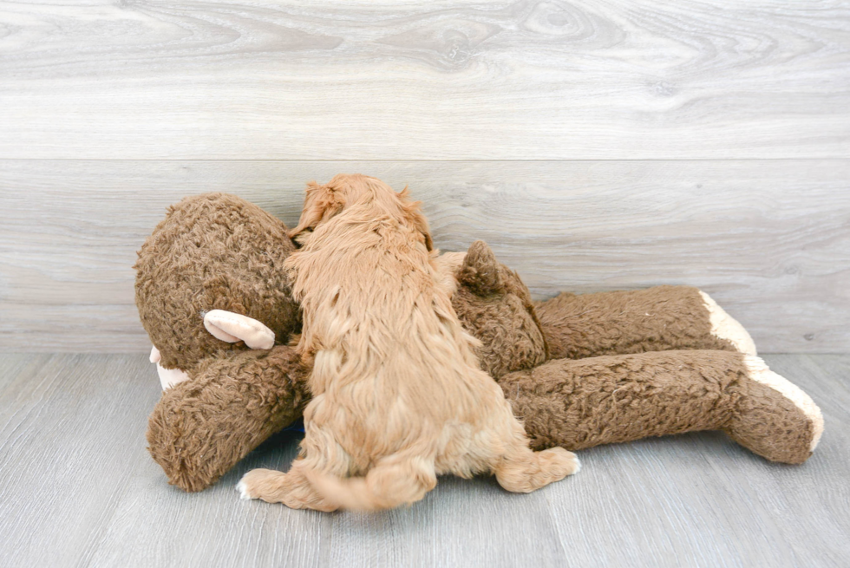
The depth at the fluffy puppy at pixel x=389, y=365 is 0.649 m.
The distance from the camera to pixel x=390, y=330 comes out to 0.656 m.
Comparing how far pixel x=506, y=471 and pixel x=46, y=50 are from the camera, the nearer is pixel x=506, y=471.
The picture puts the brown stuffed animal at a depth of 0.753 m.
